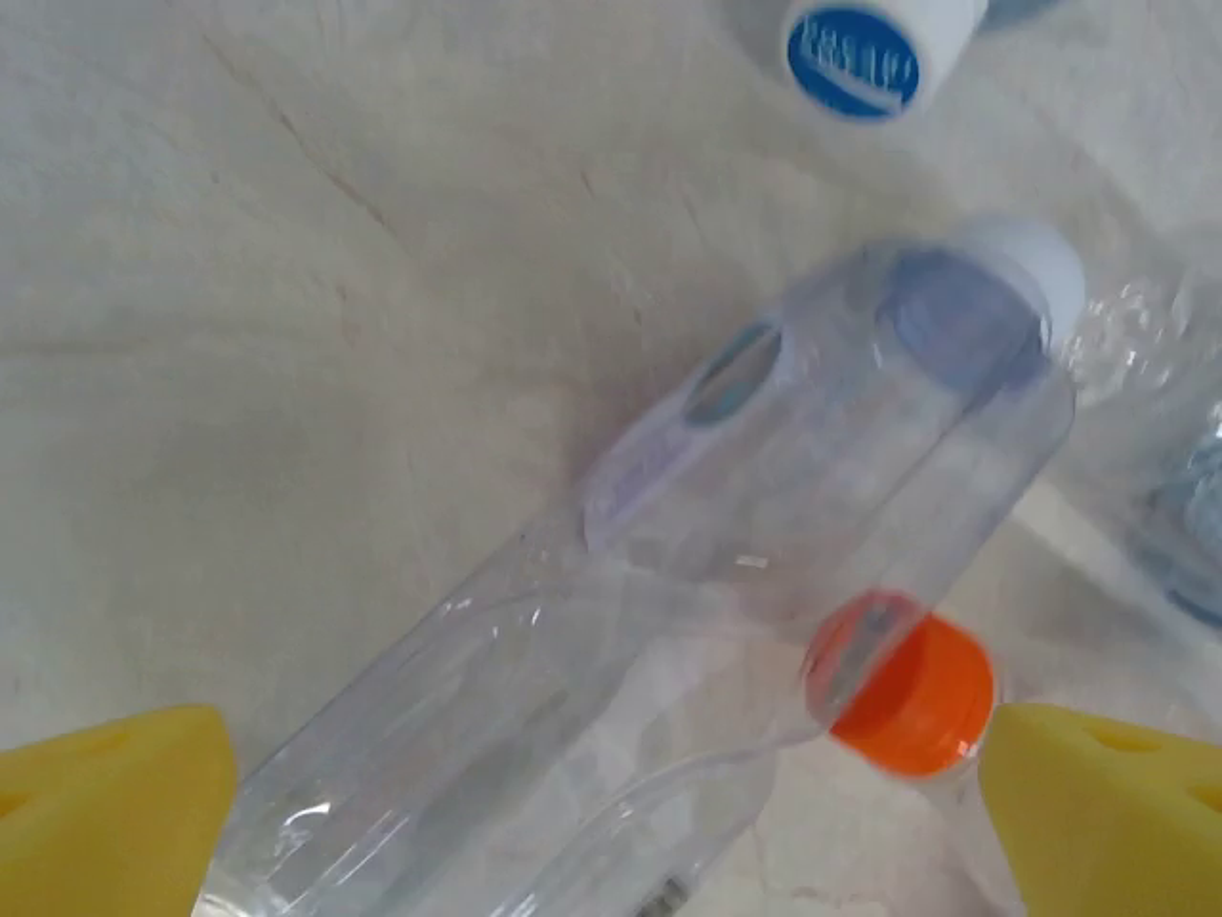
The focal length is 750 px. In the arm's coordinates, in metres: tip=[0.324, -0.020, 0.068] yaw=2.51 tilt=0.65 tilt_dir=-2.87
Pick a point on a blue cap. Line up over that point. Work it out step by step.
Blue cap: pixel (854, 48)
Spot straight below the gripper: (488, 661)
Error right in the image ≈ 0.053 m
Error up in the image ≈ 0.107 m
Image right, in the arm's axes = (cos(yaw), sin(yaw)) = (cos(2.51), sin(2.51)) = (-0.807, 0.590)
Image up, in the arm's axes = (-sin(yaw), cos(yaw)) = (-0.590, -0.807)
Move = error right × image right + error up × image up = 0.053 × (-0.807, 0.590) + 0.107 × (-0.590, -0.807) = (-0.106, -0.055) m
Target = tip + move = (0.324, -0.020) + (-0.106, -0.055) = (0.218, -0.075) m
Length of the move = √((-0.106)² + (-0.055)²) = 0.119 m
Already lined up (within 0.02 m)? 0.119 ≥ 0.02, so no
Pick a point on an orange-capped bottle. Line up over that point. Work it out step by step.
Orange-capped bottle: pixel (896, 682)
Spot straight below the gripper: (488, 661)
Error right in the image ≈ 0.063 m
Error up in the image ≈ -0.003 m
Image right, in the arm's axes = (cos(yaw), sin(yaw)) = (cos(2.51), sin(2.51)) = (-0.807, 0.590)
Image up, in the arm's axes = (-sin(yaw), cos(yaw)) = (-0.590, -0.807)
Move = error right × image right + error up × image up = 0.063 × (-0.807, 0.590) + (-0.003) × (-0.590, -0.807) = (-0.049, 0.040) m
Target = tip + move = (0.324, -0.020) + (-0.049, 0.040) = (0.275, 0.020) m
Length of the move = √((-0.049)² + 0.040²) = 0.063 m
Already lined up (within 0.02 m)? 0.063 ≥ 0.02, so no
